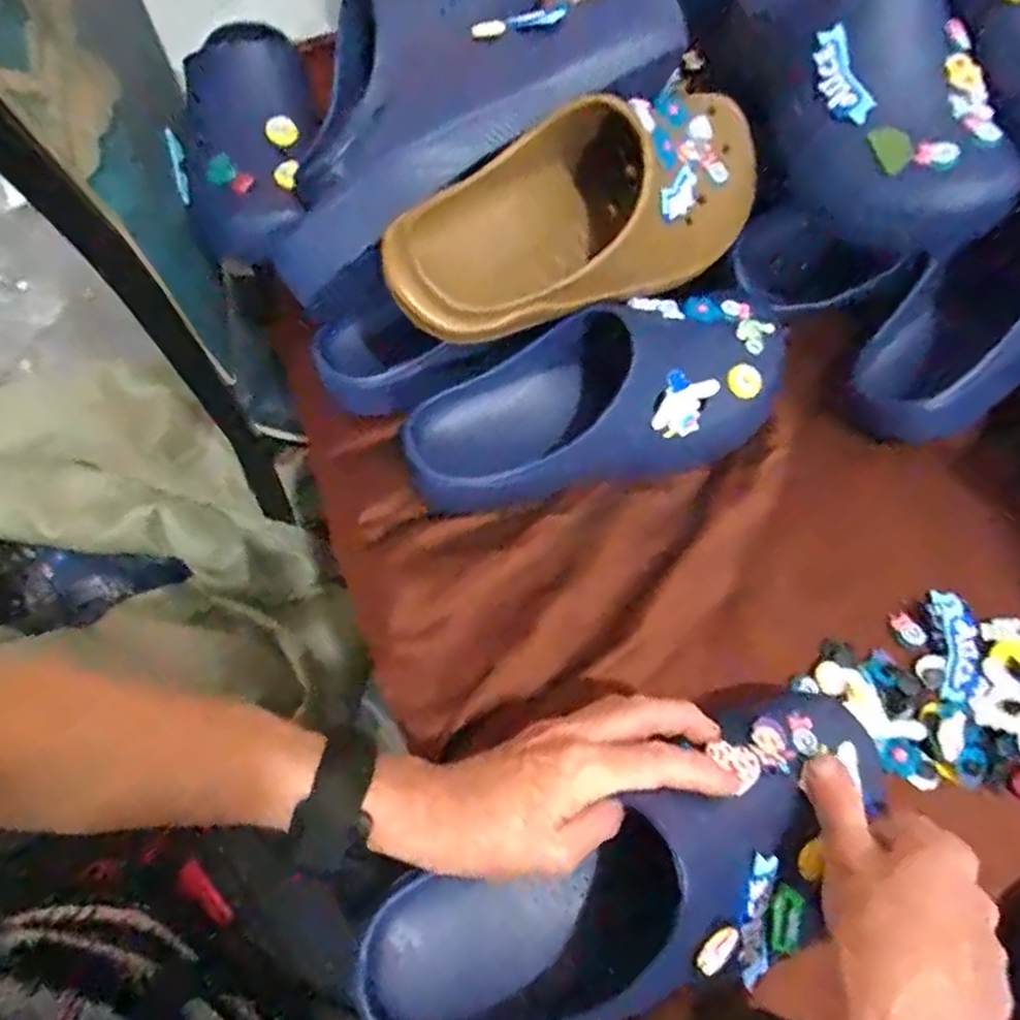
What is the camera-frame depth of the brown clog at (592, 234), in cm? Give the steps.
Opposite edges: (380, 262), (756, 159)
Physical size across the line of sight ≈ 25.2 cm
Apparent size = √((756 − 380)² + (262 − 159)²) = 390 px
Focal length ≈ 700 px
Distance from the camera = focal length × physical size / apparent size = 700 × 25.2 / 390 = 45.2 cm
